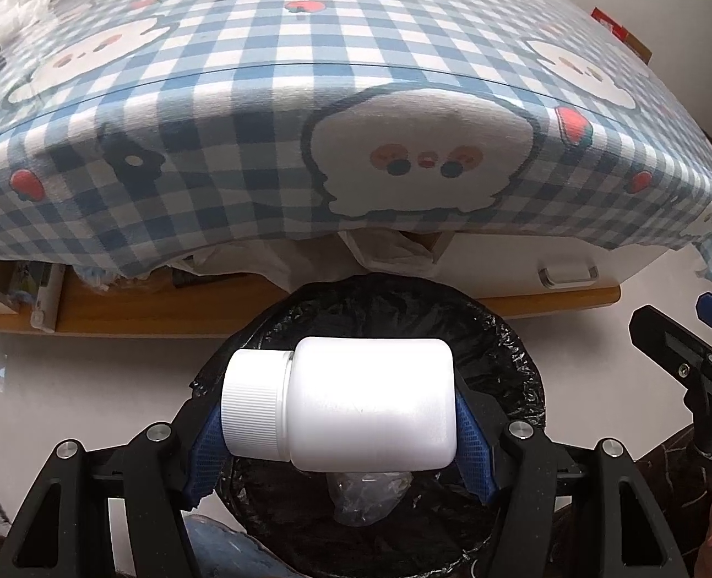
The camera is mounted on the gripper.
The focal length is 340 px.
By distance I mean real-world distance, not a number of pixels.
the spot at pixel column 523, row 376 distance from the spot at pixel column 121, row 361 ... 58.1 cm
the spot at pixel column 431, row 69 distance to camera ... 11.9 cm
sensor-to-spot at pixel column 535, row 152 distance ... 13.3 cm
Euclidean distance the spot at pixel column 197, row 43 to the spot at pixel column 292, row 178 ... 8.4 cm
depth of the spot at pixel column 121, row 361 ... 46.5 cm
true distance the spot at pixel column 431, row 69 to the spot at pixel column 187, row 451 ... 15.9 cm
